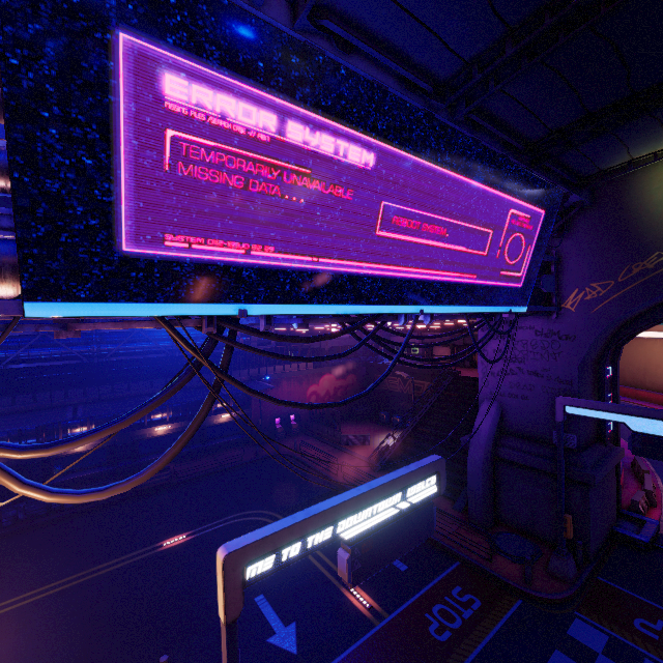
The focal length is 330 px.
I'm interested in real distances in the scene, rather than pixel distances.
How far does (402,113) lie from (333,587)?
53.4 ft

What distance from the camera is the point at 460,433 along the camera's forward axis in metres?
23.3

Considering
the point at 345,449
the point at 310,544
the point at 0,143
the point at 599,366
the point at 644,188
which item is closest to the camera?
the point at 0,143

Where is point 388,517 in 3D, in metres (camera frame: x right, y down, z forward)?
(1.18, 3.81, 6.80)

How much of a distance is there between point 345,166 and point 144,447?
27.1 meters

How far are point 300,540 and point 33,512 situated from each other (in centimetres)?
2234

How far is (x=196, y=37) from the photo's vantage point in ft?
14.2

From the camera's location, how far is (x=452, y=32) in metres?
5.93

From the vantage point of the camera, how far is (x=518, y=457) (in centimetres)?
1599

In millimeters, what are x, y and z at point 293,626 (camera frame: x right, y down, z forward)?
(-1344, 10474, 11781)

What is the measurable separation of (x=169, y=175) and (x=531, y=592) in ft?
57.8

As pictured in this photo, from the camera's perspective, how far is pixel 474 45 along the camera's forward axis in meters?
6.23

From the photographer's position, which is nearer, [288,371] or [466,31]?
[466,31]

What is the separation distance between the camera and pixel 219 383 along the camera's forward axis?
262 inches

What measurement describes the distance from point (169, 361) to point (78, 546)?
12.4 metres

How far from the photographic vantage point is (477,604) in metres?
12.4

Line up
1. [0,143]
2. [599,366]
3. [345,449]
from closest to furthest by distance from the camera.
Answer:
[0,143]
[599,366]
[345,449]

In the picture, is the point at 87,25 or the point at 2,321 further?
the point at 2,321

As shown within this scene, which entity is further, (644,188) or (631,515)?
(631,515)

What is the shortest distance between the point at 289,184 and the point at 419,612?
1490cm

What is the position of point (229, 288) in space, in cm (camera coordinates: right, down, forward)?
(-173, -73, 562)

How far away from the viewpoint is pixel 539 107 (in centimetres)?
812

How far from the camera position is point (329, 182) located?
611 centimetres
